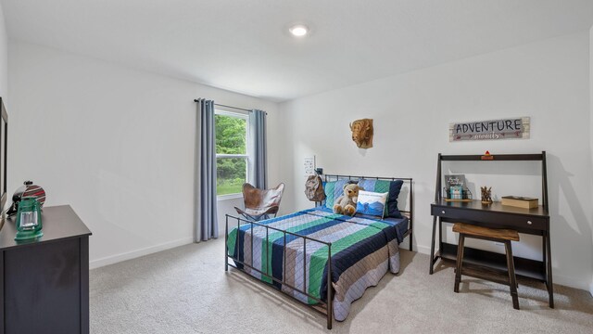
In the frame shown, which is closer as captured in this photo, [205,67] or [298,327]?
[298,327]

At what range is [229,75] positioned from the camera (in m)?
3.54

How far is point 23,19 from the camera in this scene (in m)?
2.18

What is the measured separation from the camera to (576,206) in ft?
8.14

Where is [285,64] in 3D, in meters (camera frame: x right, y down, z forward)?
(-0.13, -1.20, 3.16)

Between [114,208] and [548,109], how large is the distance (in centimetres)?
472

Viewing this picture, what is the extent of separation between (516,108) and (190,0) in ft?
10.5

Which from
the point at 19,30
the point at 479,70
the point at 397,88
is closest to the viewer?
the point at 19,30

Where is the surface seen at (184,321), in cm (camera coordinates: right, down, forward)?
(-85, 118, 206)

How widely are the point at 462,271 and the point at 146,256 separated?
3580 mm

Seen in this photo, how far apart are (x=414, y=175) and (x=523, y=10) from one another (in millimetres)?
1915

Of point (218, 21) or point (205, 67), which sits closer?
point (218, 21)

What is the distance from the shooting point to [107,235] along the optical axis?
3.09 metres

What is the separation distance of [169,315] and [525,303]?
9.59 ft

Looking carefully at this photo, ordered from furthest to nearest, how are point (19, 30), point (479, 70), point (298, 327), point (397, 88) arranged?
point (397, 88) → point (479, 70) → point (19, 30) → point (298, 327)

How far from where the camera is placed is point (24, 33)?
2.41 m

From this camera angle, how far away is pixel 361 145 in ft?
12.8

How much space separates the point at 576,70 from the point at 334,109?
269cm

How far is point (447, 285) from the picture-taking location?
257cm

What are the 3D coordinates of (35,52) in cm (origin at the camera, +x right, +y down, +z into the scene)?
(-256, -112, 264)

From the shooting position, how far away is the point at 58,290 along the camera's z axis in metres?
1.29

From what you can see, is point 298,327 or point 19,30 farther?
point 19,30

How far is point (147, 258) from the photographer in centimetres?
328
